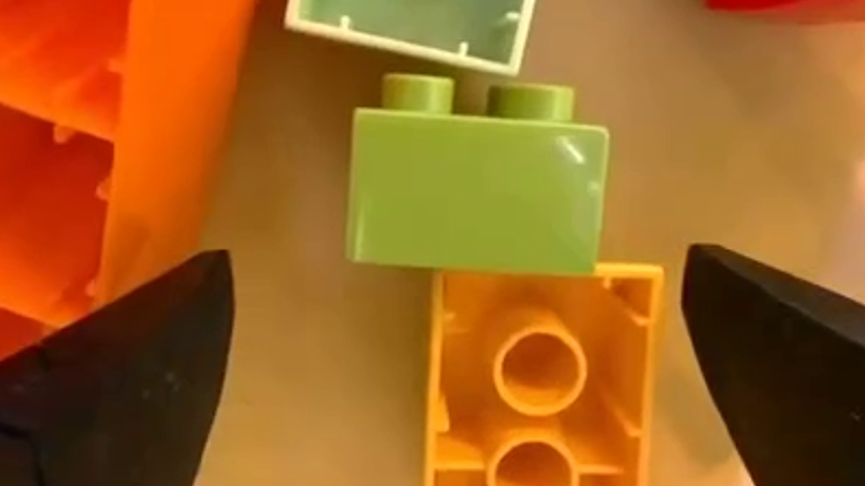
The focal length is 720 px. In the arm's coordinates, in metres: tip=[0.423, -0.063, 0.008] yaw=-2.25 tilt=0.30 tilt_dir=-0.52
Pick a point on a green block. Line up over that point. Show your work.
Green block: pixel (478, 189)
Going straight down, the gripper lands at: (477, 289)
Gap right in the picture ≈ -0.001 m
Gap up in the picture ≈ 0.017 m
Picture right, in the arm's axes = (cos(yaw), sin(yaw)) = (cos(-2.25), sin(-2.25)) = (-0.628, -0.778)
Picture up, in the arm's axes = (-sin(yaw), cos(yaw)) = (0.778, -0.628)
Move = gap right × picture right + gap up × picture up = -0.001 × (-0.628, -0.778) + 0.017 × (0.778, -0.628) = (0.014, -0.010) m
Target = tip + move = (0.423, -0.063) + (0.014, -0.010) = (0.437, -0.073) m
Length of the move = √(0.014² + (-0.010)²) = 0.017 m
Lined up before moving (within 0.02 m)? 0.017 < 0.02, so yes
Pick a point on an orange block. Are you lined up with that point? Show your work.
Orange block: pixel (539, 386)
Going straight down, the gripper lands at: (477, 289)
Gap right in the picture ≈ 0.009 m
Gap up in the picture ≈ -0.013 m
Picture right, in the arm's axes = (cos(yaw), sin(yaw)) = (cos(-2.25), sin(-2.25)) = (-0.628, -0.778)
Picture up, in the arm's axes = (-sin(yaw), cos(yaw)) = (0.778, -0.628)
Move = gap right × picture right + gap up × picture up = 0.009 × (-0.628, -0.778) + (-0.013) × (0.778, -0.628) = (-0.016, 0.001) m
Target = tip + move = (0.423, -0.063) + (-0.016, 0.001) = (0.407, -0.062) m
Length of the move = √((-0.016)² + 0.001²) = 0.016 m
Lined up (within 0.02 m)? 0.016 < 0.02, so yes
